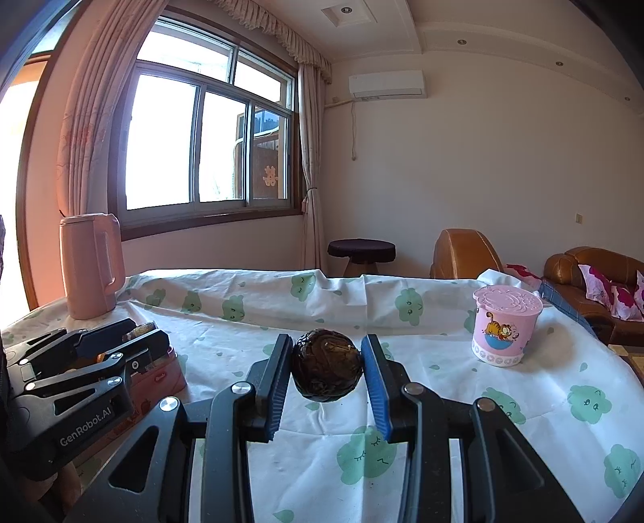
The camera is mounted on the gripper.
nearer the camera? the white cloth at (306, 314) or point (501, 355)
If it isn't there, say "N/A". Point (501, 355).
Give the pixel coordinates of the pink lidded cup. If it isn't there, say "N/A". (503, 326)
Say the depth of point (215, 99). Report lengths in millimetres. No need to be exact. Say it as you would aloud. One thousand three hundred thirty millimetres.
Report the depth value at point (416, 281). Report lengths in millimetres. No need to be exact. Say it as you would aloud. Three hundred ninety-seven millimetres.
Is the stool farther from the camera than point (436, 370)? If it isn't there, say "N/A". Yes.
